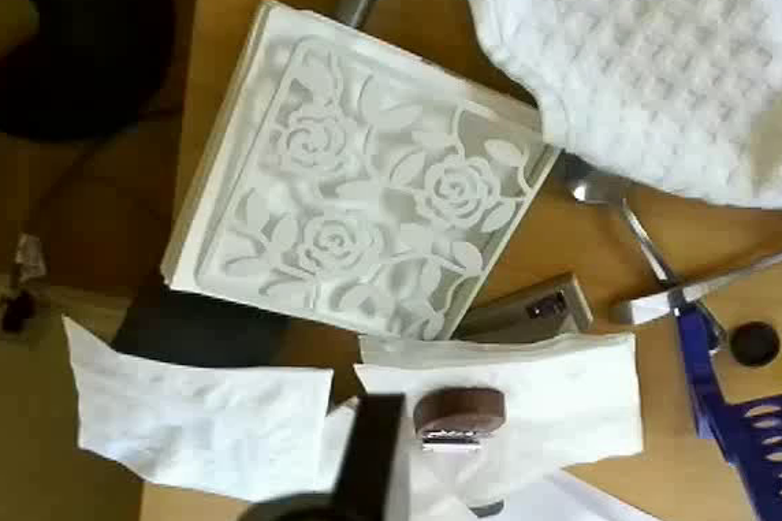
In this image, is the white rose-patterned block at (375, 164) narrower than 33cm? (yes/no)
Yes.
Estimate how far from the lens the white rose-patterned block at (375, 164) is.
0.537m.
